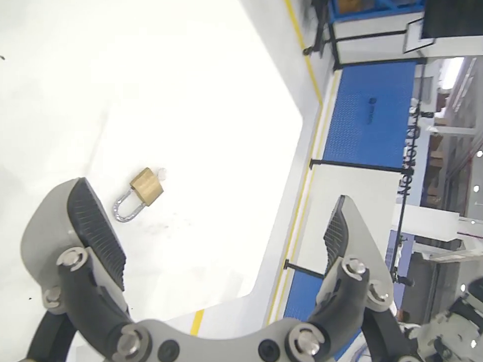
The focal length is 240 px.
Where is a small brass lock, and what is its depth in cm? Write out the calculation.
Position in the image: (147, 185)
Endpoints: (115, 218), (164, 169)
Size in the image = √((164 - 115)² + (218 - 169)²) = 69 px
Actual size ≈ 9.8 cm
Depth = focal length · actual size / size in the image = 240 · 9.8 / 69 = 34.1 cm
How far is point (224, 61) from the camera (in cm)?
42.1
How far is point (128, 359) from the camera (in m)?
0.057
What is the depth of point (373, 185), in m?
3.152
